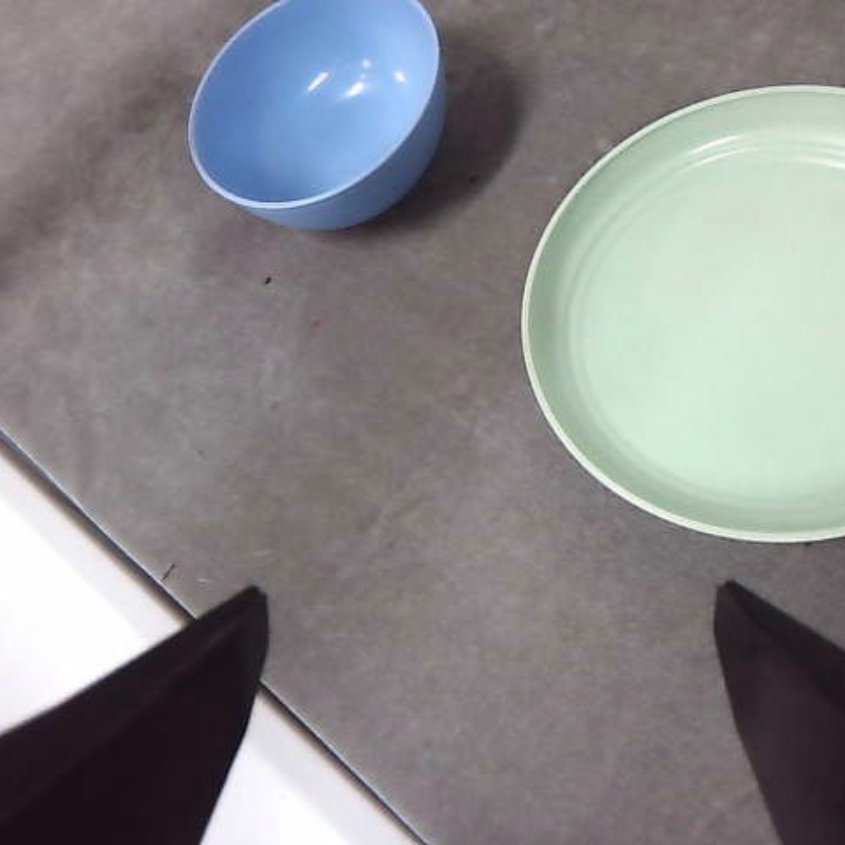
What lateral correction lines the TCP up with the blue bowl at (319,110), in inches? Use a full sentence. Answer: The left/right gap between the gripper fingers and the blue bowl at (319,110) measures 3.8 inches left.
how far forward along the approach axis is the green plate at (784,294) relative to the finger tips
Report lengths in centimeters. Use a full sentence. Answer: Measured along the approach axis, the fingertips are short of the green plate at (784,294) by 22.8 centimeters.
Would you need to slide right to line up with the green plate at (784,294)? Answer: Yes
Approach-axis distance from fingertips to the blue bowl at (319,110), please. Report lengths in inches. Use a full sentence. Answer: The forward offset of the blue bowl at (319,110) from the gripper's fingertips along the tool axis is 14.8 inches.
